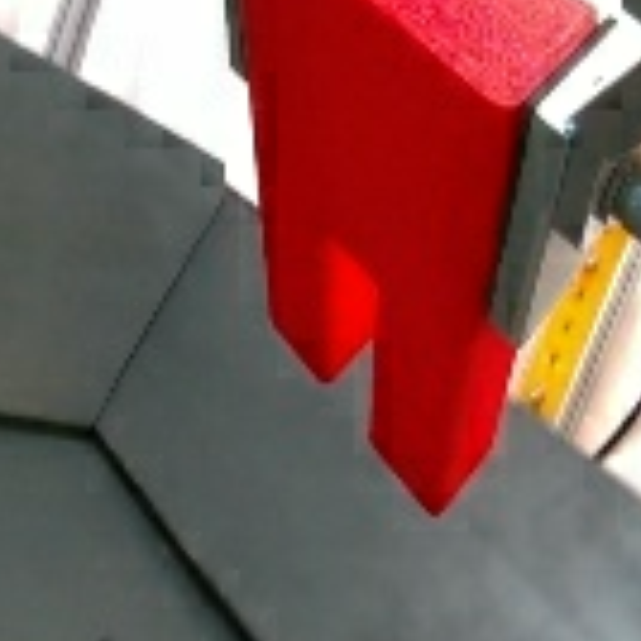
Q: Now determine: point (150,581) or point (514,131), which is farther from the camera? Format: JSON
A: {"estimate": "point (150,581)"}
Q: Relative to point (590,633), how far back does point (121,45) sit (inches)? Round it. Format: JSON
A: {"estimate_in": 24}
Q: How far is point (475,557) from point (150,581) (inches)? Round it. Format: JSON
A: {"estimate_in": 7}
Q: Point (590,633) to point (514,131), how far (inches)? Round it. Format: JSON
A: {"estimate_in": 13}
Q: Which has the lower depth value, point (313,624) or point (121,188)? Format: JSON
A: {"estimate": "point (313,624)"}
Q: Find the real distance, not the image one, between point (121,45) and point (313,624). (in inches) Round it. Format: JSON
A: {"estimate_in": 29}
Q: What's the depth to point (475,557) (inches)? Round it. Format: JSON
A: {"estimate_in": 16}
